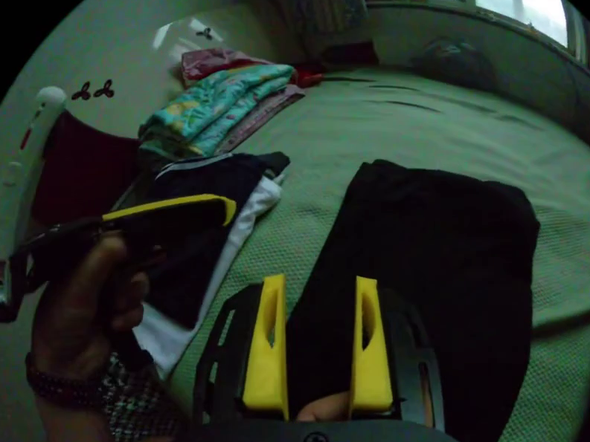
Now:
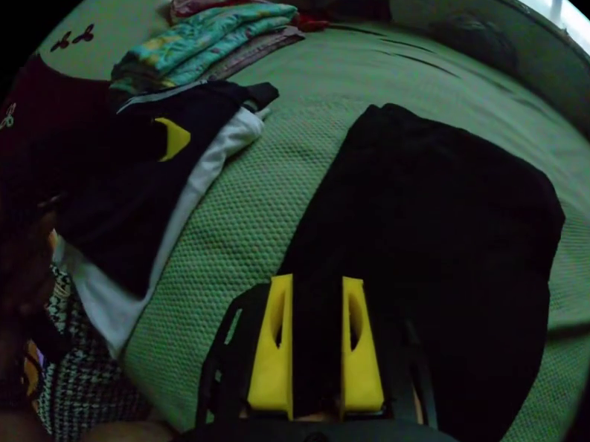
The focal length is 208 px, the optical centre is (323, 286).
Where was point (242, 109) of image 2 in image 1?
[263, 178]
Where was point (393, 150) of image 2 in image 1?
[382, 201]
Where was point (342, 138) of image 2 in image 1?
[343, 196]
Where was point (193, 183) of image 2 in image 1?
[232, 239]
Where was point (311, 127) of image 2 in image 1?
[318, 188]
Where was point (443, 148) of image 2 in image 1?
[422, 191]
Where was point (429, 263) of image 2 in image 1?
[415, 285]
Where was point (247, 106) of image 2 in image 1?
[266, 175]
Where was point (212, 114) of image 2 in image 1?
[241, 184]
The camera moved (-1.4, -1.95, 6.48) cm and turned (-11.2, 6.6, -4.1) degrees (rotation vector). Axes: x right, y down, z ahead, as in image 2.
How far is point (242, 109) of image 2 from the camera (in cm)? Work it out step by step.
In image 1: (263, 178)
Lens distortion: too large to triangulate
Estimated depth ≈ 21.0 cm
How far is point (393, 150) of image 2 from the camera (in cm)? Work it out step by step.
In image 1: (382, 201)
Lens distortion: too large to triangulate
Estimated depth ≈ 20.0 cm
